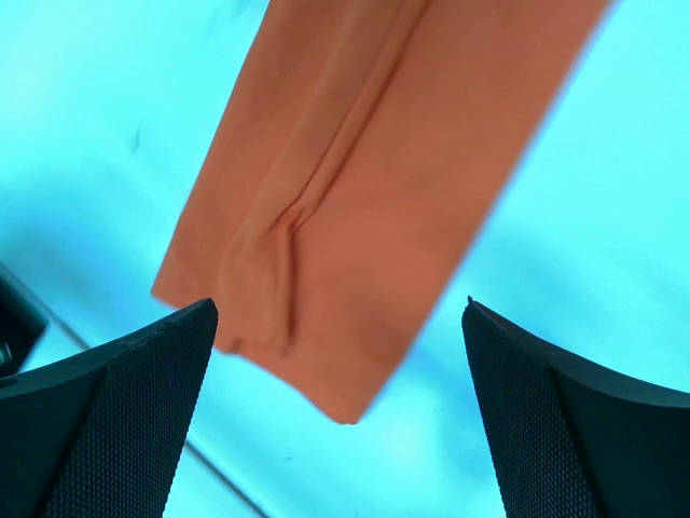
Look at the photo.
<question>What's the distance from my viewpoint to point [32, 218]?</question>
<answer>~0.368 meters</answer>
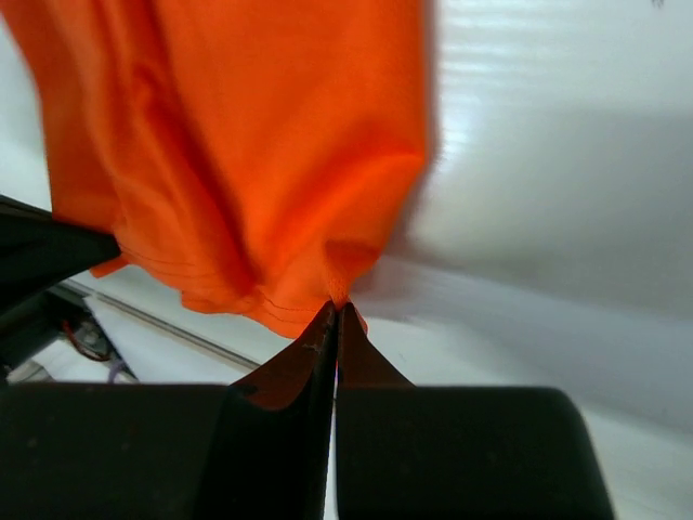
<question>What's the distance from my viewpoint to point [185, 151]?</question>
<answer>~0.179 meters</answer>
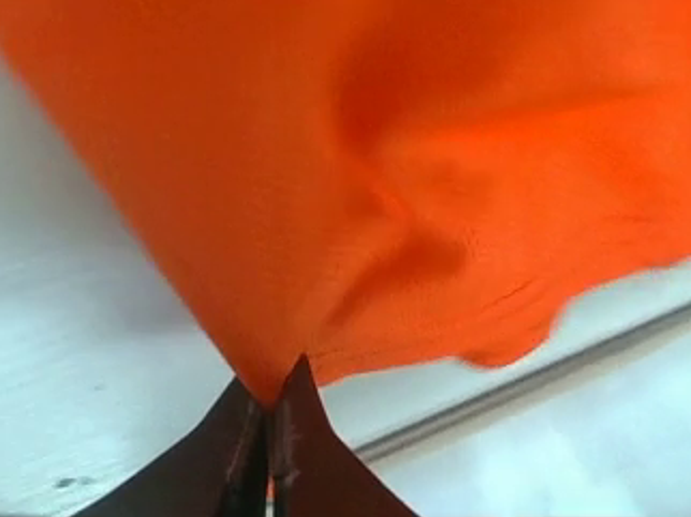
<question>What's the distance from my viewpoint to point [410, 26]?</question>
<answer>~0.130 meters</answer>
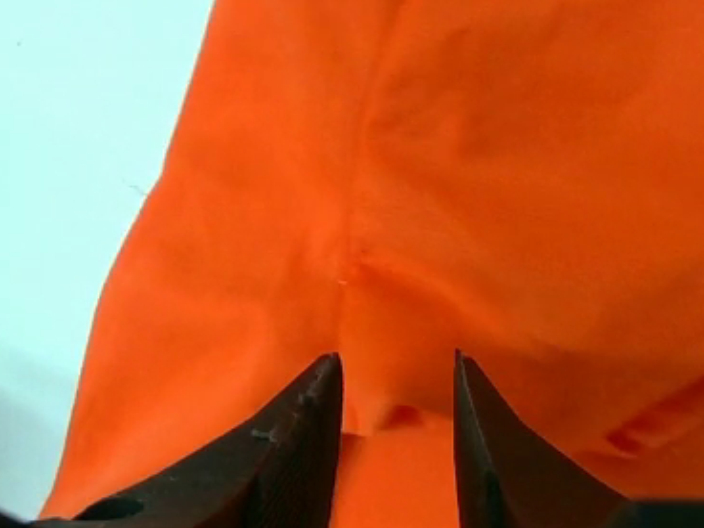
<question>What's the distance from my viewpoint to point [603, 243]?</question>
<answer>~0.164 meters</answer>
